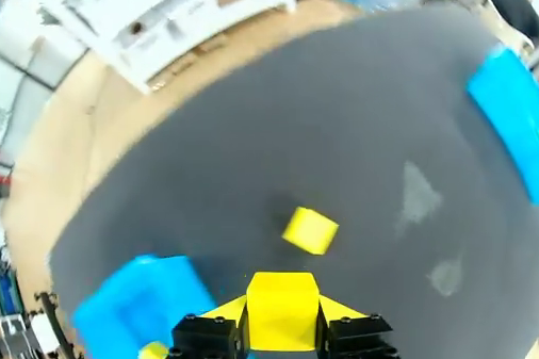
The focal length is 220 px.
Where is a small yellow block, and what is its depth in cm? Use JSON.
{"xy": [310, 230], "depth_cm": 18.8}
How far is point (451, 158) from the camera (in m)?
0.209
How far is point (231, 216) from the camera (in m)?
0.222
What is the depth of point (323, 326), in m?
0.094
